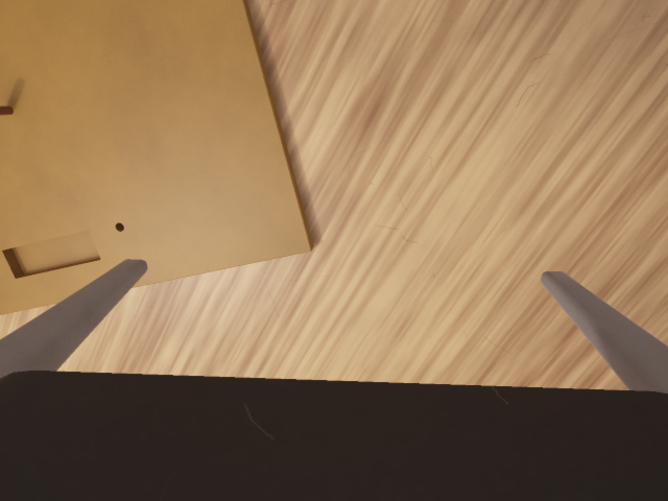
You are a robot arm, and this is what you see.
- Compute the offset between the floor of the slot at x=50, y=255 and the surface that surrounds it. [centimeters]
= 0.8
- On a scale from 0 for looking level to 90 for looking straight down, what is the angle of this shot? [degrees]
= 71
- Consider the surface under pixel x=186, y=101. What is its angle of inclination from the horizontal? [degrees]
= 0
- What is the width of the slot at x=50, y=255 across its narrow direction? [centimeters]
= 2.0
